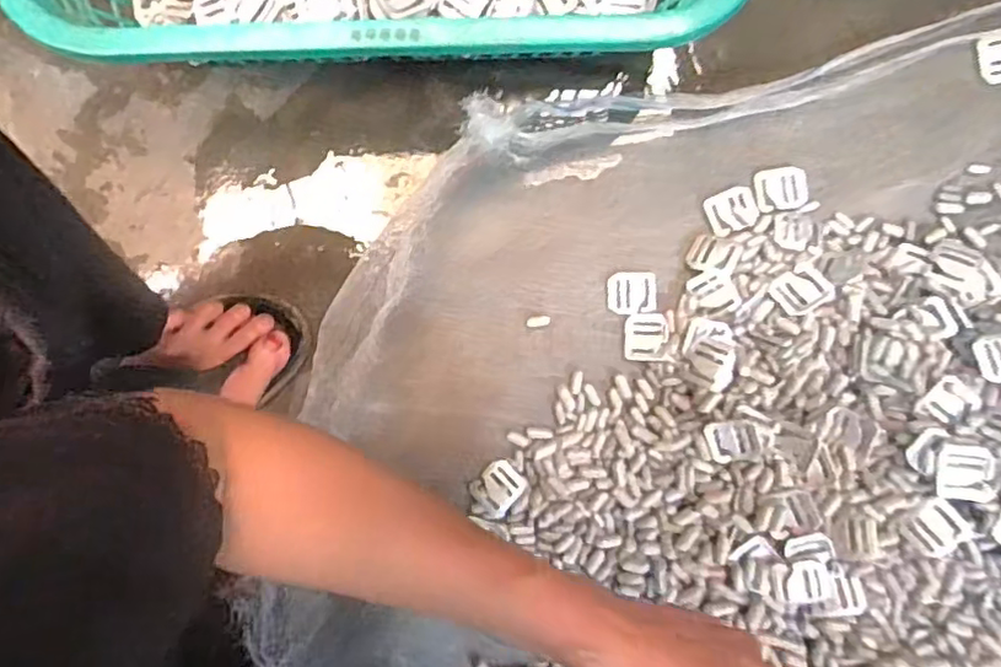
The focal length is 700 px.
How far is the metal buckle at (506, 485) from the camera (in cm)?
50.7
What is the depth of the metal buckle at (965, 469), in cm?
44.3
